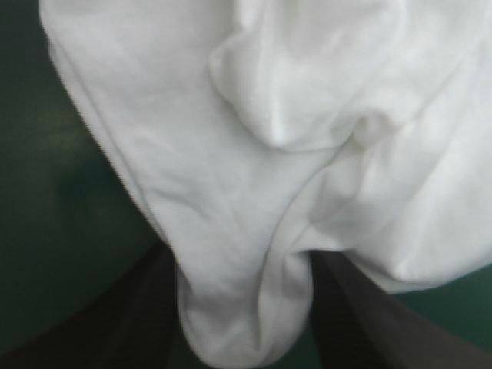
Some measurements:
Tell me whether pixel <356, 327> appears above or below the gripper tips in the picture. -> Below.
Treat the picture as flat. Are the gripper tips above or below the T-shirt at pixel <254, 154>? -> Below.
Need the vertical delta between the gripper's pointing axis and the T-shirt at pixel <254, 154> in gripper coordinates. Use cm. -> 3.8 cm up.
